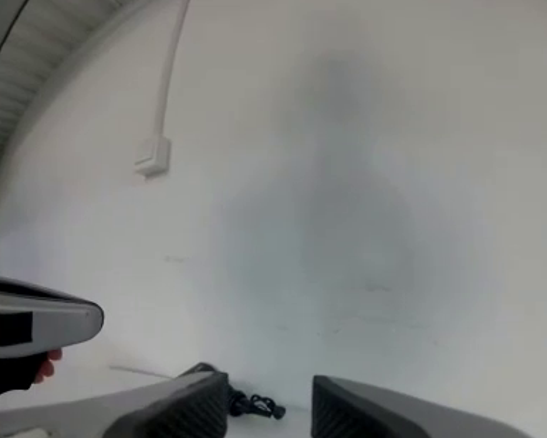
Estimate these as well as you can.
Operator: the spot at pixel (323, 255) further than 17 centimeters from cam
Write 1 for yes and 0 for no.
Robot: 1
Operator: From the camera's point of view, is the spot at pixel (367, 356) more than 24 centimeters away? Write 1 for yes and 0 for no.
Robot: 1
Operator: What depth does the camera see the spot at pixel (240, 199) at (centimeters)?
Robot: 43.9 centimeters
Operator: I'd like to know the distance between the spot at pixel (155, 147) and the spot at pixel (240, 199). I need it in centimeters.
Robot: 25.8 centimeters
